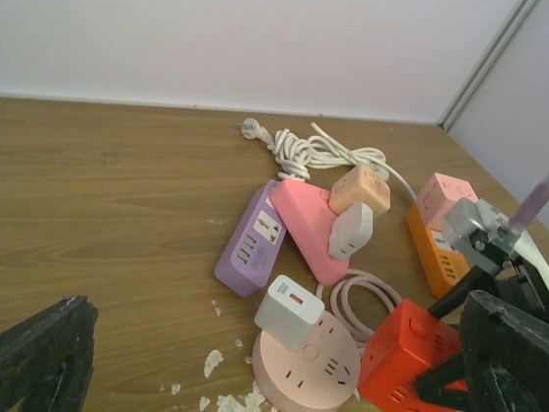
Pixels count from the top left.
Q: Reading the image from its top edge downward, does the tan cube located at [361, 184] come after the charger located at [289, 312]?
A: no
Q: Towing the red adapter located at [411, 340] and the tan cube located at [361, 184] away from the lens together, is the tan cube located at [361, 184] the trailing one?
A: no
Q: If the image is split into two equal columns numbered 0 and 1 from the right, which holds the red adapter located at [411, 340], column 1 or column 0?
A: column 0
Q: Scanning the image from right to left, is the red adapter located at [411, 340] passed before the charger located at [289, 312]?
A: yes
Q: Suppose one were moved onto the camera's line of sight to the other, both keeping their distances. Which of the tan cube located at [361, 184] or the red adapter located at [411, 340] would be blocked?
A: the tan cube
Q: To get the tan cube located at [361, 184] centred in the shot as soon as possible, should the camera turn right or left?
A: right
